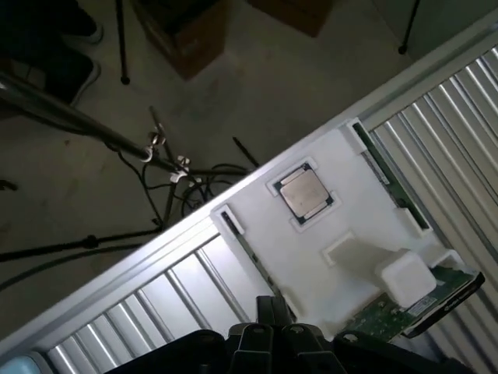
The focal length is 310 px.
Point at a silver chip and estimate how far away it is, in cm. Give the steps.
Pixel: (303, 195)
Endpoints: (291, 174), (316, 211)
Size in the image = sqrt((316 - 291)^2 + (211 - 174)^2) = 45 px
Real size ≈ 4.7 cm
Distance = focal length * real size / size in the image = 310 * 4.7 / 45 = 32.4 cm
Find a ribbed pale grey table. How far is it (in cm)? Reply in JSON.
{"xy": [195, 281], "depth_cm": 33.7}
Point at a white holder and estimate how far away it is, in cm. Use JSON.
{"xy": [350, 202], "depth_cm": 33.8}
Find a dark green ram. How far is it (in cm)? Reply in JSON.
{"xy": [391, 178], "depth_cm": 32.2}
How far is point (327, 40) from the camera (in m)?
1.242
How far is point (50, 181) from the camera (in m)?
1.163
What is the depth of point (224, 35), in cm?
112.0
